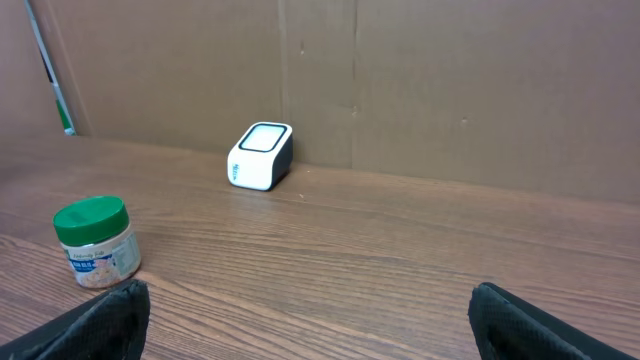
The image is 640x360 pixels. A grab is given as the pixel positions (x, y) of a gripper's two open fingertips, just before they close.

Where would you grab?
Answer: [[49, 250], [140, 220]]

